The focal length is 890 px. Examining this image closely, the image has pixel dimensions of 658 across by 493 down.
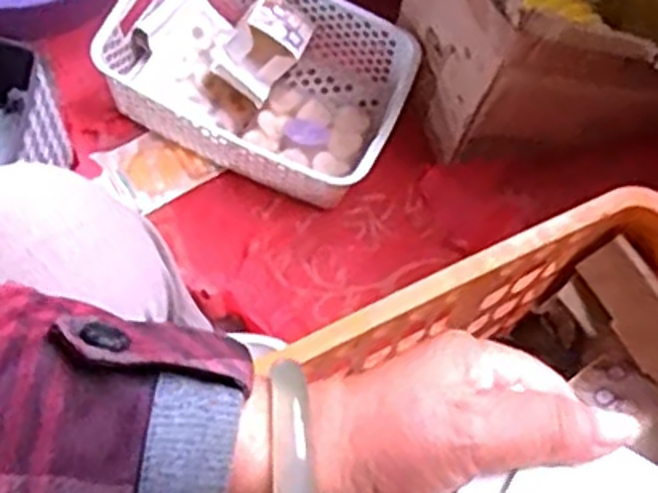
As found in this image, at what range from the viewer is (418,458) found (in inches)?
11.73

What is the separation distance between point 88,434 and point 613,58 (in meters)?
0.554

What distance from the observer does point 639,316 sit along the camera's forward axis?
659 mm

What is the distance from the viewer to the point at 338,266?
89.8 centimetres

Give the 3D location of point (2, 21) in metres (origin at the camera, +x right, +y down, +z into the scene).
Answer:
(-0.332, -0.229, 0.893)

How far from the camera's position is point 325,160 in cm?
90.8

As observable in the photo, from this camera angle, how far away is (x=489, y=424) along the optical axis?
299mm

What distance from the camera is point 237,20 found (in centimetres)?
95.8

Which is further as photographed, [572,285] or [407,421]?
[572,285]

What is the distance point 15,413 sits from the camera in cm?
29.5

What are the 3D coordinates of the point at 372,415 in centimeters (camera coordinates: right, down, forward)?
(1.5, 5.7, 30.7)

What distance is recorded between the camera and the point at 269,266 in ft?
2.915

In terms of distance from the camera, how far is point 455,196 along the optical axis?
0.943 m

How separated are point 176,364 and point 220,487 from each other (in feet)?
0.144

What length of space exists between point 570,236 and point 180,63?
0.484 metres

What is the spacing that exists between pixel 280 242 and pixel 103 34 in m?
0.271

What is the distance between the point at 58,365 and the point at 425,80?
26.51 inches

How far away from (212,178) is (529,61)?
0.352 meters

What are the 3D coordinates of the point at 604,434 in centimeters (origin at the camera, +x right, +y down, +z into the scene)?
(9.3, 6.3, 30.6)
